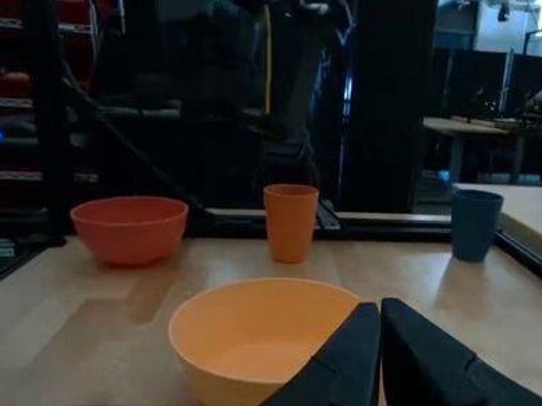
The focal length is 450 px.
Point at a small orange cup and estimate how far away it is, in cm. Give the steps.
Location: (290, 222)
Edges: (291, 184), (291, 262)
Size in the image = 262 - 184 = 78 px
Physical size: about 12.0 cm
Depth = focal length * physical size / size in the image = 450 * 12.0 / 78 = 69.2 cm
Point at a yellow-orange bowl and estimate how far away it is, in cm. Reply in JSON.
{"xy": [259, 335], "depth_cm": 43.4}
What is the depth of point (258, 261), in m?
0.66
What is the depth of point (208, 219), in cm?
75.0
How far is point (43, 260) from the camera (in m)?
0.61
